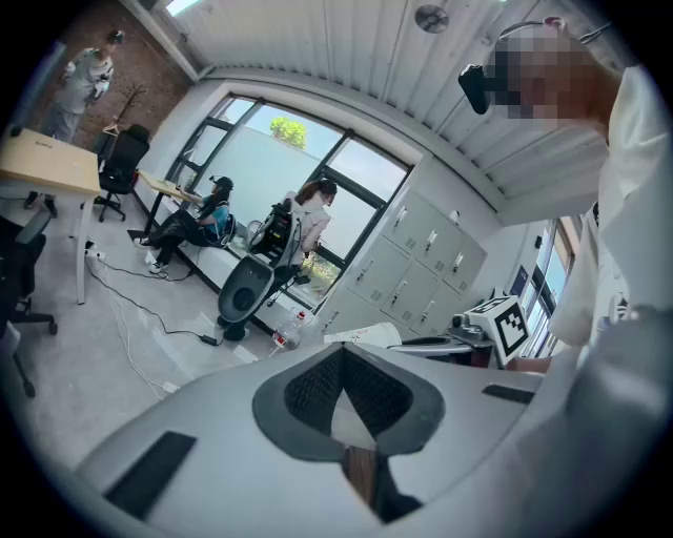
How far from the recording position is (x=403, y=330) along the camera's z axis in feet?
3.649

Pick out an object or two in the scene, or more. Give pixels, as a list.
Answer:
- cup [362,337]

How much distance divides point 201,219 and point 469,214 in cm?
303.7

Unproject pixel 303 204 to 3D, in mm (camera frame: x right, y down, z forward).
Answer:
(-252, -462, 1107)

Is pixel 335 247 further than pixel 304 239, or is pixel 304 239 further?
pixel 335 247

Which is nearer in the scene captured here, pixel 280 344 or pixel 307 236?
pixel 307 236

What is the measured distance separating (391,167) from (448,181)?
72.2 centimetres

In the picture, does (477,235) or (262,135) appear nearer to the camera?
(477,235)

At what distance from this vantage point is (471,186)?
1486 mm

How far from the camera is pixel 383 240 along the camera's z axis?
1091 millimetres

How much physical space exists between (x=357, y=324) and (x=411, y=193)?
1.069m

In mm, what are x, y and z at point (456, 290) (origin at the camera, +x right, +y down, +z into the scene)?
(969, 193, 1104)

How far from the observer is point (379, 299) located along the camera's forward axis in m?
1.109

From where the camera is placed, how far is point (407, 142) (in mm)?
1469

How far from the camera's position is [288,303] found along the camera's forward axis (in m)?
1.720

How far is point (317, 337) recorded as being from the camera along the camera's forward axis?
1128 millimetres

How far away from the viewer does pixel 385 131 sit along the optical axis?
1.488 meters

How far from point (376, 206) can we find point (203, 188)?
100.54 inches
